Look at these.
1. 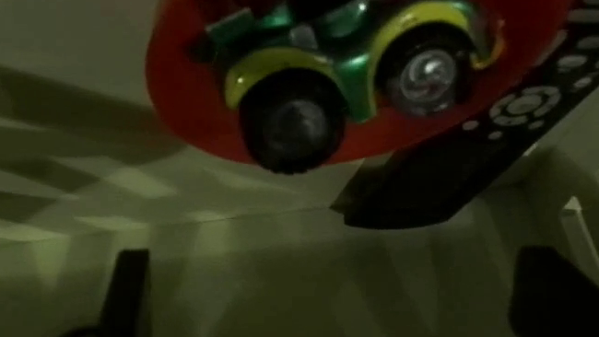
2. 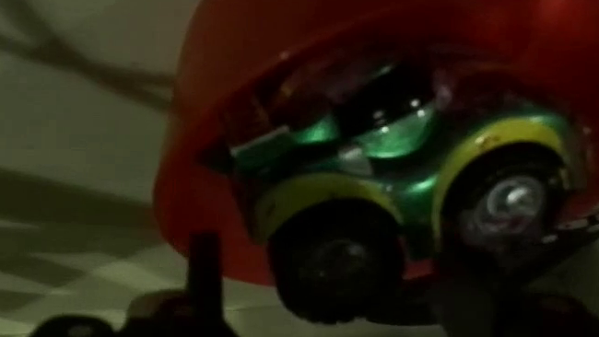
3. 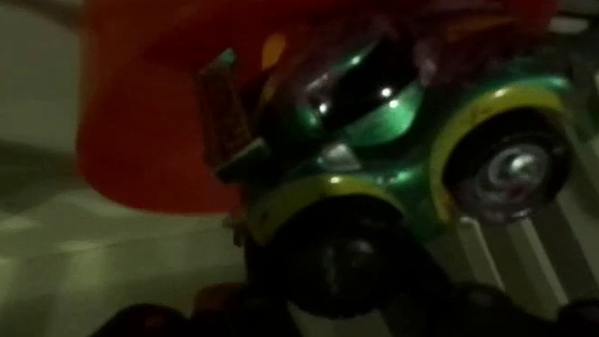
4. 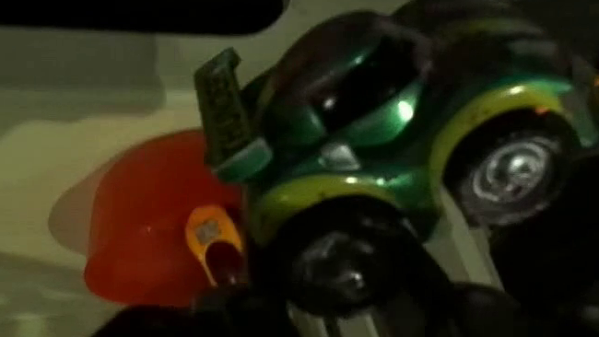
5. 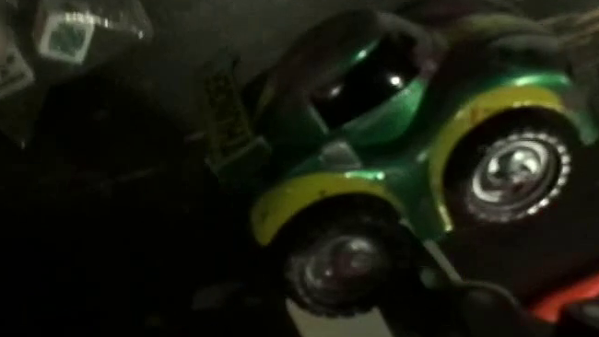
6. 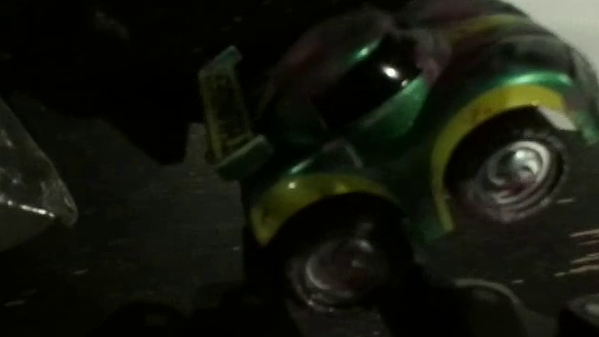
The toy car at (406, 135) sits 13.8 centimeters from the camera.
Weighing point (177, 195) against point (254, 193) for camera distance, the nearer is point (254, 193).
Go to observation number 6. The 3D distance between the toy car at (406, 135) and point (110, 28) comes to 7.8 centimeters.
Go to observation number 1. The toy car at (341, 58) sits 18.8 centimeters from the camera.
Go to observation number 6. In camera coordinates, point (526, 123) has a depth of 13.3 centimeters.
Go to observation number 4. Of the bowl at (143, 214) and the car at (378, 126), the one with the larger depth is the bowl.
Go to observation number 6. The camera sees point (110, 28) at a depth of 16.4 centimeters.
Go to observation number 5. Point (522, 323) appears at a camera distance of 12.5 centimeters.
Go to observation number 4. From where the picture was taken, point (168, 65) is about 29.8 centimeters away.
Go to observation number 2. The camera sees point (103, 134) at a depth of 19.6 centimeters.
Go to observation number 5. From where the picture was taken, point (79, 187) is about 28.4 centimeters away.
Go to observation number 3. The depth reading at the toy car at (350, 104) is 13.2 centimeters.
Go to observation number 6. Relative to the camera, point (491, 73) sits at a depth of 13.2 centimeters.
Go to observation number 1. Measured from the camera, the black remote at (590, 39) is 25.2 centimeters away.
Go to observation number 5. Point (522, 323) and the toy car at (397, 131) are 4.3 centimeters apart.
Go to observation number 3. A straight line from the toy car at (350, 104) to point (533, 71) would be 3.4 centimeters long.
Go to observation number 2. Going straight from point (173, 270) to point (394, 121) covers 16.1 centimeters.
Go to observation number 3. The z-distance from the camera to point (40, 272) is 31.2 centimeters.
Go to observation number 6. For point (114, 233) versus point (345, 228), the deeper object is point (114, 233).
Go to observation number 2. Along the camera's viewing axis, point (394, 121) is 15.0 centimeters out.
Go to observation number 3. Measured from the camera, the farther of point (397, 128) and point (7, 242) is point (7, 242).
